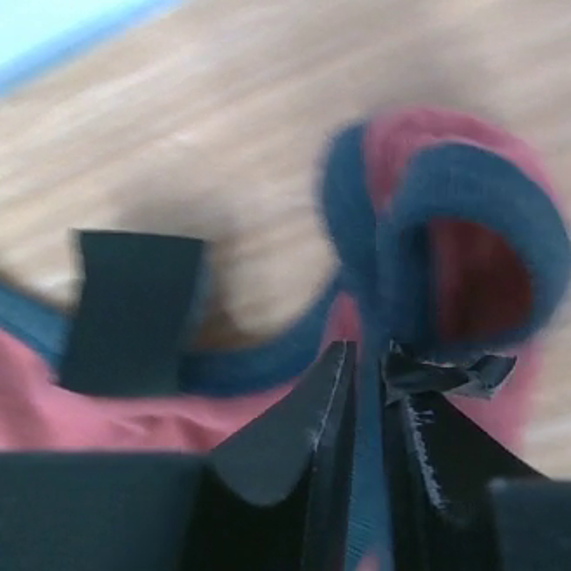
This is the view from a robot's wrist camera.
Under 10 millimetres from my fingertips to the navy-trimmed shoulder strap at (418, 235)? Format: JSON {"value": false}
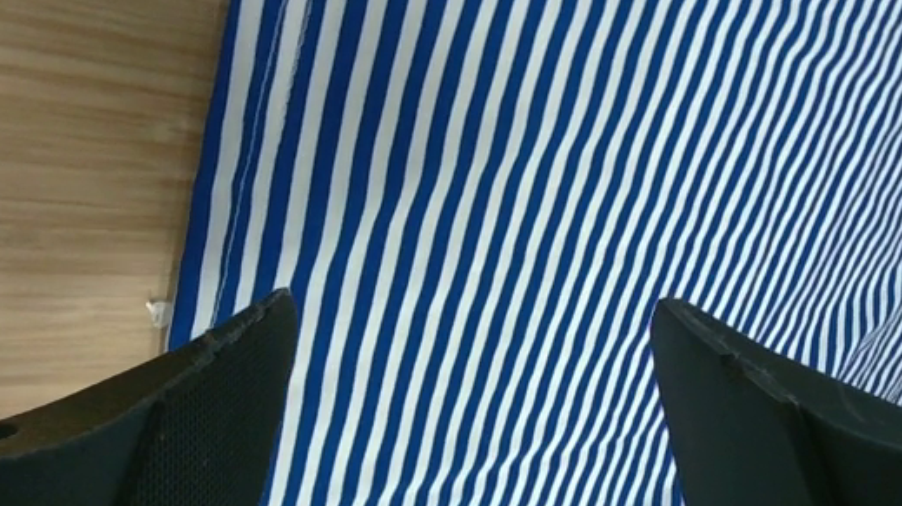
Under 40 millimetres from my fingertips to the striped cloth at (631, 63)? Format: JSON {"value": false}
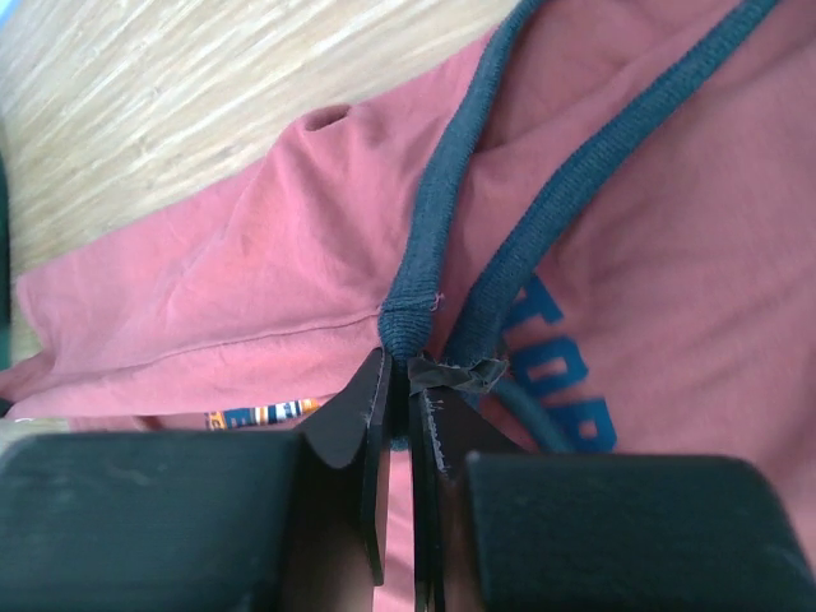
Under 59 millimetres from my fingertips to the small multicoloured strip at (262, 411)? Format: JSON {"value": false}
